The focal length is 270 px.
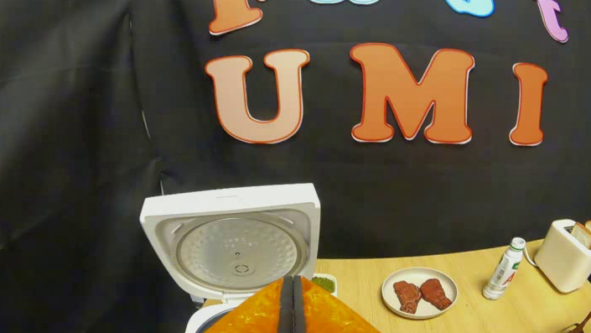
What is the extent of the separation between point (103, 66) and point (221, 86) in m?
0.421

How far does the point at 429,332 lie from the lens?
1.419 ft

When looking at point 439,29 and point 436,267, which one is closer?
point 439,29

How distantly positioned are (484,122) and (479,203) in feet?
0.976

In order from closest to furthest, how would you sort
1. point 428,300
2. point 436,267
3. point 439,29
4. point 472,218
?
1. point 428,300
2. point 439,29
3. point 436,267
4. point 472,218

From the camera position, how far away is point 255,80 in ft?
2.470

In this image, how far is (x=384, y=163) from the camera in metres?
0.752

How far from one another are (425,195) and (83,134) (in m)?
1.041

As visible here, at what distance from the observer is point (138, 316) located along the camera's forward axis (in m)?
0.719

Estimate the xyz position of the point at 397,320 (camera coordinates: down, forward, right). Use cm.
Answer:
(40.3, 49.2, 23.9)

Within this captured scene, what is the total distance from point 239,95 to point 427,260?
32.37 inches

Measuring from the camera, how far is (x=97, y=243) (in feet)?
1.994

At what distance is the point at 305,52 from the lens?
68.7cm

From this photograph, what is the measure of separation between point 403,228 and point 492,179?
0.355m

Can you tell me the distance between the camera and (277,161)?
83.7cm

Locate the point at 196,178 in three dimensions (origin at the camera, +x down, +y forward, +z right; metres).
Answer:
(0.048, 0.940, -0.364)

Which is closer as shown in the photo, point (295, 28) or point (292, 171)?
point (295, 28)

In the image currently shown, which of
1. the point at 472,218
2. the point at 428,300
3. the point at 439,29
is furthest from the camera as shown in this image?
the point at 472,218

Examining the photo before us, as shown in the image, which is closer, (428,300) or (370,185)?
(428,300)

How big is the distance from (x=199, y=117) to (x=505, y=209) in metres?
1.108

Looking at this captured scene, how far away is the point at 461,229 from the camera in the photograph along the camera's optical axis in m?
0.765

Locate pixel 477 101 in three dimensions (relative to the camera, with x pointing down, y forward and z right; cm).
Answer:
(-21.6, 63.2, 53.1)

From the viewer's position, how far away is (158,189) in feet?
3.058
